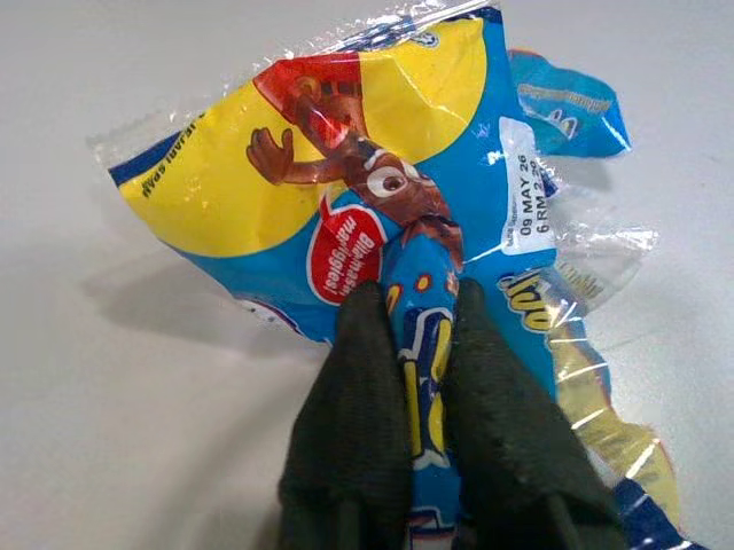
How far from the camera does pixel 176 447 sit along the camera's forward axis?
0.359ft

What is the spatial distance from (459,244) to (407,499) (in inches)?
1.97

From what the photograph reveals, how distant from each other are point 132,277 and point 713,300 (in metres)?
0.17

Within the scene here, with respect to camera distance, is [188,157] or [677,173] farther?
[677,173]

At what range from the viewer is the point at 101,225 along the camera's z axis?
0.497ft

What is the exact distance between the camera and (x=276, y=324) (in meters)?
0.12

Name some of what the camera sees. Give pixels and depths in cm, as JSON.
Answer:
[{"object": "snack wrapper", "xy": [390, 172], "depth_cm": 9.2}]

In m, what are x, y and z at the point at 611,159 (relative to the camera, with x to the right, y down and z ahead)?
(0.087, -0.041, 0.166)

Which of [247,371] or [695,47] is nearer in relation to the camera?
[247,371]

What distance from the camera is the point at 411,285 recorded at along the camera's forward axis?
7.8cm

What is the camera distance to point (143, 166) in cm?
9.6

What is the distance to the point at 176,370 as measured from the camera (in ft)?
0.40

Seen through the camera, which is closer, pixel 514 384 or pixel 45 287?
pixel 514 384

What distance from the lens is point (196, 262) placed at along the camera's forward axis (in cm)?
10.5

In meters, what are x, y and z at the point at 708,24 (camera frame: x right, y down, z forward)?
(0.161, -0.119, 0.219)

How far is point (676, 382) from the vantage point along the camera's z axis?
11.8 cm

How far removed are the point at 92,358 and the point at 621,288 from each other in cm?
14.4

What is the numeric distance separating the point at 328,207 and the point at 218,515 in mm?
70
